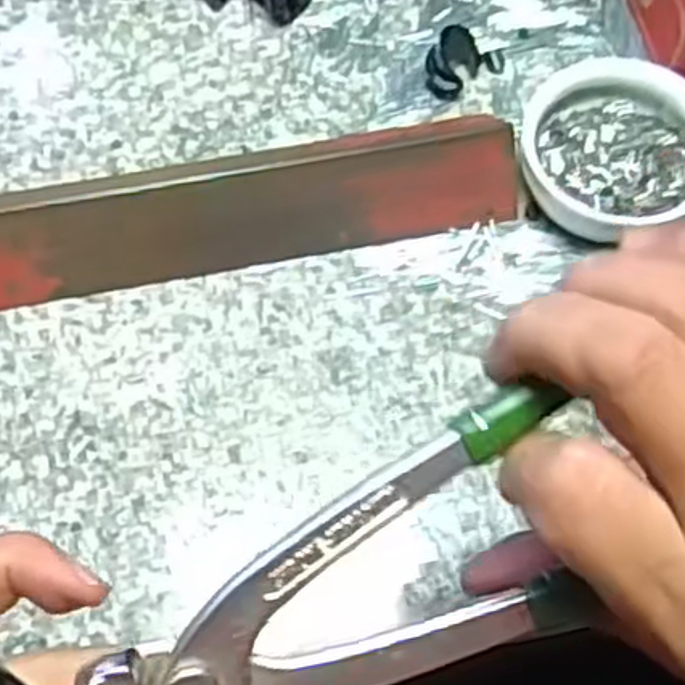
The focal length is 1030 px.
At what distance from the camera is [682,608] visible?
0.194m

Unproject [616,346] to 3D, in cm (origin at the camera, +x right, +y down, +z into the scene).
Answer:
(5.0, 0.1, 19.2)

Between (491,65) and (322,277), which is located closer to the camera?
(322,277)

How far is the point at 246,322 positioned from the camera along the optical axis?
382mm

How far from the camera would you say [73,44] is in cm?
44.0

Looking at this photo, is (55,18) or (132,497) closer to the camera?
(132,497)

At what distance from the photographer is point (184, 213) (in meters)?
0.392

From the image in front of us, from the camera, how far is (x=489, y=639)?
0.756 feet

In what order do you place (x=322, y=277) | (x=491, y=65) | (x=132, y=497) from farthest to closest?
1. (x=491, y=65)
2. (x=322, y=277)
3. (x=132, y=497)

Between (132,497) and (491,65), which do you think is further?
(491,65)

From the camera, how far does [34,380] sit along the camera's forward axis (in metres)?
0.370

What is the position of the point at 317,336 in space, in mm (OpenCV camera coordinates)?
(-9, -2, 381)

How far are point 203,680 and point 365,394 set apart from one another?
0.170 m

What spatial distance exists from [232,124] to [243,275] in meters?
0.071

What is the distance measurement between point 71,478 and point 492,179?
193mm

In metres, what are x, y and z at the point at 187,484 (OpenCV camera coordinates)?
(-0.054, 0.050, 0.354)

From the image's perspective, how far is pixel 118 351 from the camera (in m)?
0.375

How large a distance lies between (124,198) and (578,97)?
0.180 metres

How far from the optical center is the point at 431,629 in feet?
0.747

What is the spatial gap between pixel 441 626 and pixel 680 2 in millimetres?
284

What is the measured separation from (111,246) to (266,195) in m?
0.061

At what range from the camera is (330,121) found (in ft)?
1.393

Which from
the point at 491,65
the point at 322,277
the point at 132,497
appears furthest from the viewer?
the point at 491,65
